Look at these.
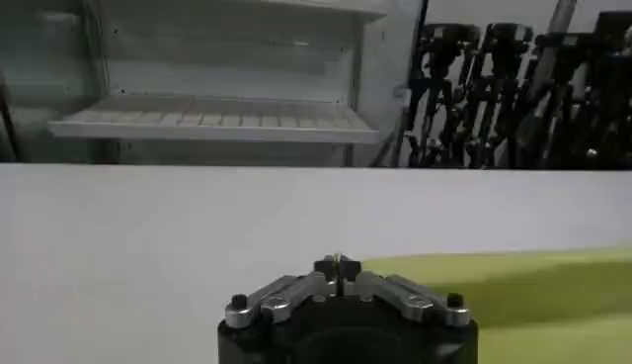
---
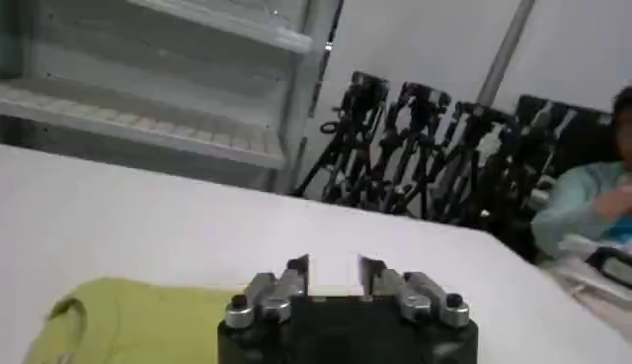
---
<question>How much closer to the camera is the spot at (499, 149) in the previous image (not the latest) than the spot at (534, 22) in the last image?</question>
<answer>25.5 cm</answer>
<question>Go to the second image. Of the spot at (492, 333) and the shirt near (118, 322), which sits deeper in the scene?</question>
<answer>the spot at (492, 333)</answer>
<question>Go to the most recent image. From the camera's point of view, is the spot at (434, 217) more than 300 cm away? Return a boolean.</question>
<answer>false</answer>
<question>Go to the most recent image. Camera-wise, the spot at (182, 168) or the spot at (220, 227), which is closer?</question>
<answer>the spot at (220, 227)</answer>
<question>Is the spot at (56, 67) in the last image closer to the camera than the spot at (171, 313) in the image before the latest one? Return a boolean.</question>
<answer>false</answer>
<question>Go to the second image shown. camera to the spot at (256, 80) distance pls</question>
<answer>129.9 cm</answer>
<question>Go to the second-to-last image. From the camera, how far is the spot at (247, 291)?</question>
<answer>27.0 cm</answer>
